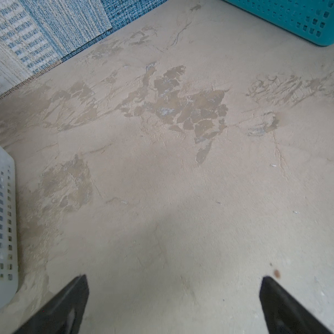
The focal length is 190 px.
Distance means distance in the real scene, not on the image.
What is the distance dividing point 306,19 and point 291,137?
16.8cm

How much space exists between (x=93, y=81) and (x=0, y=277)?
0.295m

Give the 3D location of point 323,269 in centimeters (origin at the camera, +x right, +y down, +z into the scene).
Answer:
(14.9, 9.1, 17.5)

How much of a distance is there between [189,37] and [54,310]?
0.388 meters

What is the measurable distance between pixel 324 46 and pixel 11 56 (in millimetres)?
553

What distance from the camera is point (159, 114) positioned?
0.285 m

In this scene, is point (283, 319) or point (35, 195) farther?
point (35, 195)

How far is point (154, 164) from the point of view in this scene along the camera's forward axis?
256mm

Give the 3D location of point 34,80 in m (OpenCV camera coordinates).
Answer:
(-0.270, -0.165, 0.387)

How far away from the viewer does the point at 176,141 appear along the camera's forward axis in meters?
0.261

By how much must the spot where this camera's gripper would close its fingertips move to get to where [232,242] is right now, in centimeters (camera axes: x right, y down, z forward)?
(6.8, 2.8, 10.5)

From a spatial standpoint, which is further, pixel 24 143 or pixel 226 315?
pixel 24 143

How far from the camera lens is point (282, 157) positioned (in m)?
0.221

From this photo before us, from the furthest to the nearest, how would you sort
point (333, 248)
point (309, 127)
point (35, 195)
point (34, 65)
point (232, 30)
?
point (34, 65) > point (232, 30) > point (35, 195) > point (309, 127) > point (333, 248)

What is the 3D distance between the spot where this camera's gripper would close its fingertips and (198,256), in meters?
0.120

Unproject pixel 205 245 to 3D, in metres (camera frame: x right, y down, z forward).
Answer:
(0.042, 0.080, 0.206)

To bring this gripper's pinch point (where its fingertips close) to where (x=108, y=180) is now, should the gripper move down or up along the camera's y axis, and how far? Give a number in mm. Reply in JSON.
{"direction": "up", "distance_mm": 31}

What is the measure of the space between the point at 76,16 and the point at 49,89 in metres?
0.151

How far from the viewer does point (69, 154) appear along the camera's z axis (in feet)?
0.966

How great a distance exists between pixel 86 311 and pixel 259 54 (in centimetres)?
39.7

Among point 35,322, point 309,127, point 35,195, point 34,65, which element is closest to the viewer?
point 35,322

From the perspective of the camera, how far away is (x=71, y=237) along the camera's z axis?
0.244 m

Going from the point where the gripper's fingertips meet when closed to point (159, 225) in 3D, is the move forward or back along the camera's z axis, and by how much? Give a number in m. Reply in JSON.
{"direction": "forward", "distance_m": 0.129}

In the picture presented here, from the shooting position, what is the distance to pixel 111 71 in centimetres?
34.6

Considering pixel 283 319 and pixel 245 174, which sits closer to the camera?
pixel 283 319

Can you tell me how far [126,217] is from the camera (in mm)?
237

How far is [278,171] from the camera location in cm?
21.6
